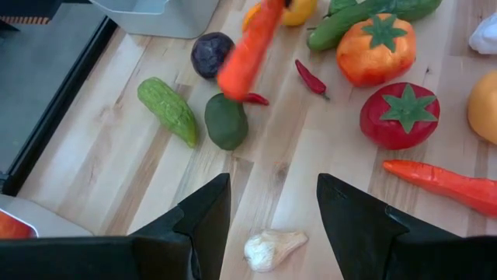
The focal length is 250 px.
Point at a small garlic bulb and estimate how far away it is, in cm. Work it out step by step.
Pixel: (269, 245)
Edges: (262, 232), (283, 258)
Size in the image = sqrt((283 - 262)^2 + (258 - 232)^2) = 33 px
Actual size: about 3.2 cm
Depth = focal length * actual size / size in the image = 250 * 3.2 / 33 = 24.2 cm
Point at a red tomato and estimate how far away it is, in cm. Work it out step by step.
Pixel: (384, 131)
Edges: (400, 83), (400, 148)
Size in the image = 148 - 83 = 65 px
Actual size: about 6.3 cm
Depth = focal length * actual size / size in the image = 250 * 6.3 / 65 = 24.2 cm
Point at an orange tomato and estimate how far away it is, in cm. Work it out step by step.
Pixel: (371, 64)
Edges: (365, 21), (389, 79)
Size in the image = sqrt((389 - 365)^2 + (79 - 21)^2) = 63 px
Actual size: about 6.8 cm
Depth = focal length * actual size / size in the image = 250 * 6.8 / 63 = 27.0 cm
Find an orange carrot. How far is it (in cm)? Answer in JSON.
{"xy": [474, 190], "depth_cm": 22.0}
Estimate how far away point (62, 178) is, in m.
0.387
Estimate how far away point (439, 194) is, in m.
0.243
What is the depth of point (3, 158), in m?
1.717
